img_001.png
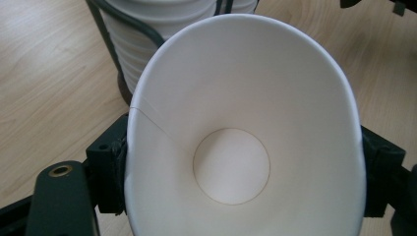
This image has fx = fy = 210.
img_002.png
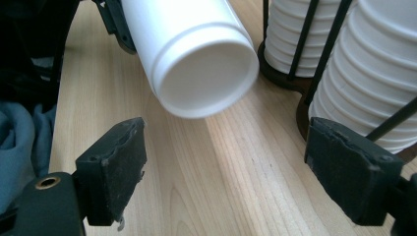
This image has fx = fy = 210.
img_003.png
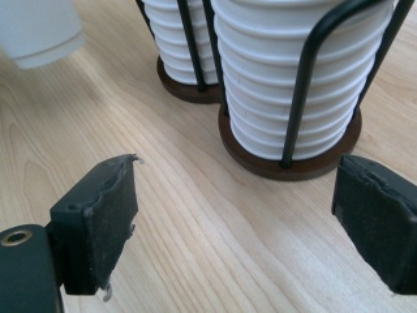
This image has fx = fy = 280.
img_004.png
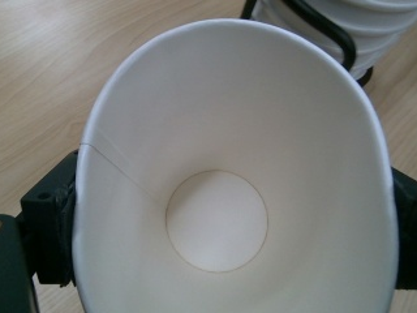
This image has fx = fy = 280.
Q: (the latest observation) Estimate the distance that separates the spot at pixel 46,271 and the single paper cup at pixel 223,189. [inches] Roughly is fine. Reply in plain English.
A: Roughly 4 inches.
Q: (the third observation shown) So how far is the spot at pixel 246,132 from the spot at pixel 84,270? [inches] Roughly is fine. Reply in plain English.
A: Around 6 inches, point to point.
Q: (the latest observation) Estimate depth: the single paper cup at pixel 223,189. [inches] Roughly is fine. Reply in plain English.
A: 6 inches from the camera.
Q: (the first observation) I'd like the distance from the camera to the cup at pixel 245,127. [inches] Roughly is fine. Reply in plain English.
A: Roughly 6 inches.
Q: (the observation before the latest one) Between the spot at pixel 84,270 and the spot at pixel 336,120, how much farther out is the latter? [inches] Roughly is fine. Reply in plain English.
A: Looks like 4 inches.
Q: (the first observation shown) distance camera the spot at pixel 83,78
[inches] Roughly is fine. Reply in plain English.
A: Its depth is about 10 inches.
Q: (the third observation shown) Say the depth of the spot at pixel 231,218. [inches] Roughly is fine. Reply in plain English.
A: It's 8 inches away.
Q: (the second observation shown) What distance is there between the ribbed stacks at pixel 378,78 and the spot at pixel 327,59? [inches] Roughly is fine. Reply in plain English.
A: Just about 2 inches.
